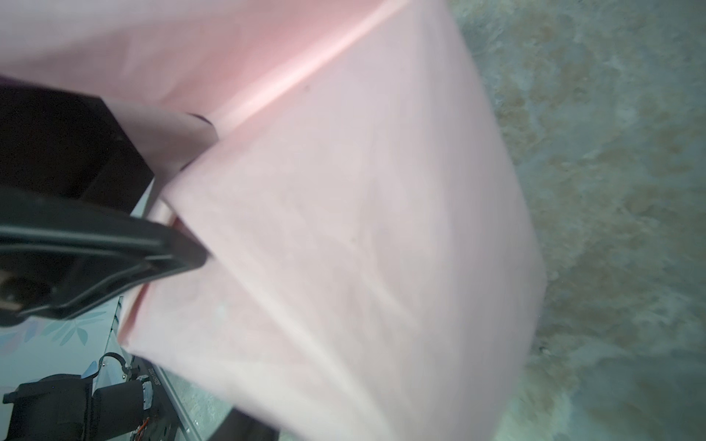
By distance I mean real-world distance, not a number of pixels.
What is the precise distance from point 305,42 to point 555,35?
16.9cm

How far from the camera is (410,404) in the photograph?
2.67 inches

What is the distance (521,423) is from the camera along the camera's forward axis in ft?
0.406

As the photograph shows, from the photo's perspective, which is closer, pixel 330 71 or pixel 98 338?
pixel 330 71

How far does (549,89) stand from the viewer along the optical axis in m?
0.142

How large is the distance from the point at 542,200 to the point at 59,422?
0.510 m

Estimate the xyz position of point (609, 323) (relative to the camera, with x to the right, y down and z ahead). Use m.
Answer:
(0.125, 0.044, 0.112)

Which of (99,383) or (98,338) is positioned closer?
(99,383)

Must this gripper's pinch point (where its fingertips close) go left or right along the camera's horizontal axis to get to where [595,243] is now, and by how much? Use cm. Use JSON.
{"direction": "right", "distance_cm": 12.8}

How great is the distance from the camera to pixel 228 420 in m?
0.064

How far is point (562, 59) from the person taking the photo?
5.54 inches

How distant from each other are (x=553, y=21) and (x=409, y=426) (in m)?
0.211

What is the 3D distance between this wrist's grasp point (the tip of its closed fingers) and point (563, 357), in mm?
116

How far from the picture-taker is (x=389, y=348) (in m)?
0.062

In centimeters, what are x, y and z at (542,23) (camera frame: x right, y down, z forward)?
(12.7, -11.2, 15.0)

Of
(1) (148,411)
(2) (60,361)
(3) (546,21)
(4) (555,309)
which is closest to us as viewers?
(4) (555,309)

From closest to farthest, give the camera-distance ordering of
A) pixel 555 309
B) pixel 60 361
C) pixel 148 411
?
pixel 555 309, pixel 148 411, pixel 60 361

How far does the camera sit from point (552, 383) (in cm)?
12.0

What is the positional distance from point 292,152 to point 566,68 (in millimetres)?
173

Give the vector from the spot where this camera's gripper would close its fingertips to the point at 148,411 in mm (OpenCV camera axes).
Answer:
(-263, 204, 257)

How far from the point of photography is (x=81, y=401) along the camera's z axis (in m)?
0.313

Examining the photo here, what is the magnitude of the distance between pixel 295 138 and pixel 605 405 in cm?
16.7

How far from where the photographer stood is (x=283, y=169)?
62mm

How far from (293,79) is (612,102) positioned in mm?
164

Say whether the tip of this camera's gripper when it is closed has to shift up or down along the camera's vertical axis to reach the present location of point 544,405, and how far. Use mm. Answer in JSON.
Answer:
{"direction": "down", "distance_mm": 34}

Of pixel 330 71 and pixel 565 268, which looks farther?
pixel 565 268

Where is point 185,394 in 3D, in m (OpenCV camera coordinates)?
(-0.194, 0.215, 0.325)
